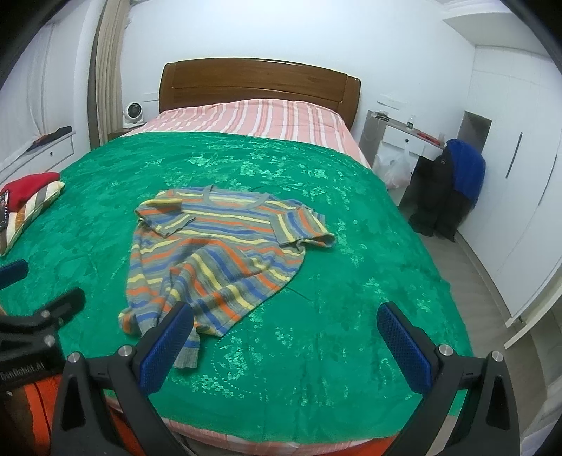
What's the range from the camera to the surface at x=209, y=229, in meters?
~0.435 m

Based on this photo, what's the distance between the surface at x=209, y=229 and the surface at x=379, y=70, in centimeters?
~207.9 cm

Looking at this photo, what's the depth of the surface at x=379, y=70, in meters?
~1.374 m

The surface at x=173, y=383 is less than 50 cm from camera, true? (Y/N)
Y

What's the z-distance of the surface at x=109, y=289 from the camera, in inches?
~10.7 in

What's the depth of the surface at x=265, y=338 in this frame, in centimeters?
~27.8 cm

